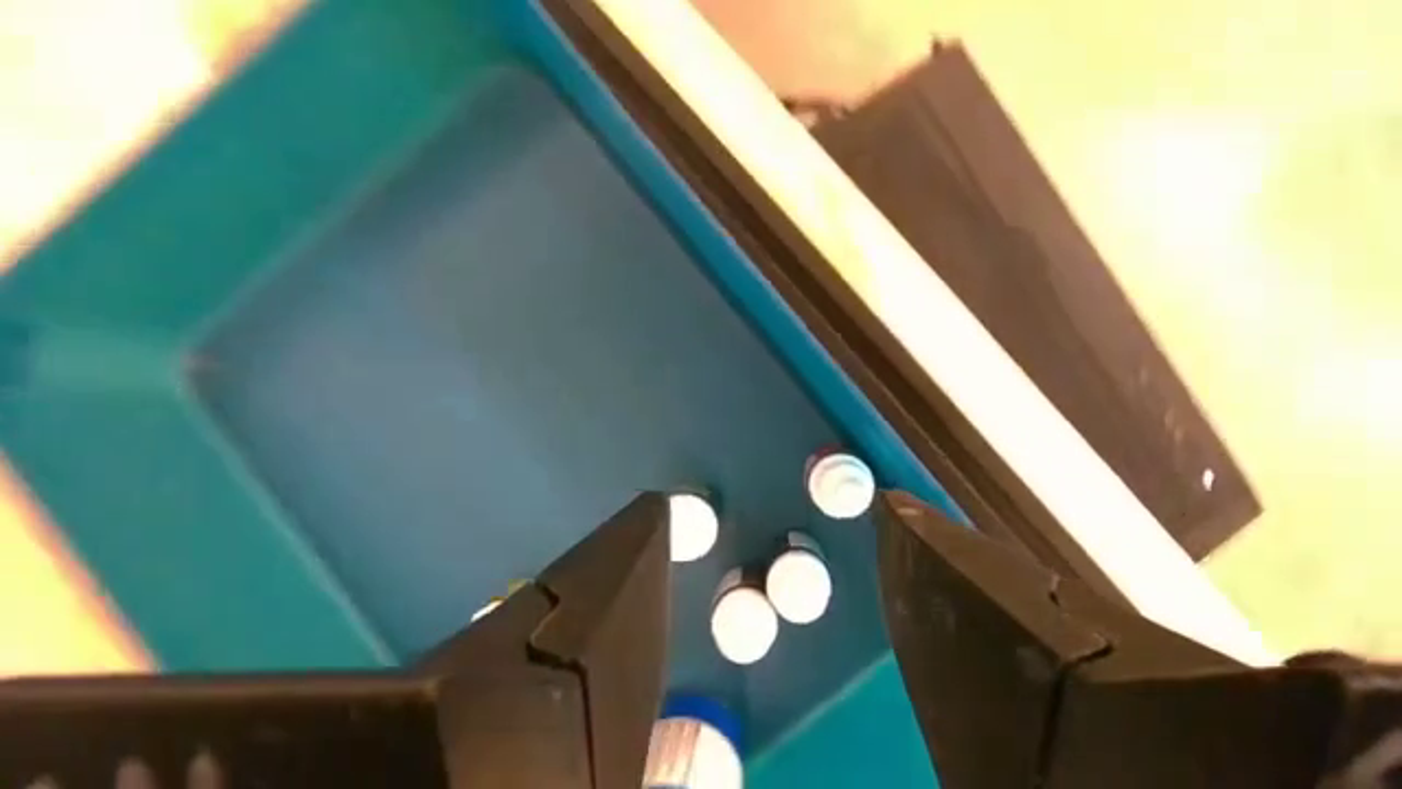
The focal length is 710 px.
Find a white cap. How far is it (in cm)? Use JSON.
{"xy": [840, 474], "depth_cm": 19.1}
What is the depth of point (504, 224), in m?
0.24
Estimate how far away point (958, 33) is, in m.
0.23
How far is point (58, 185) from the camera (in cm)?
25.8
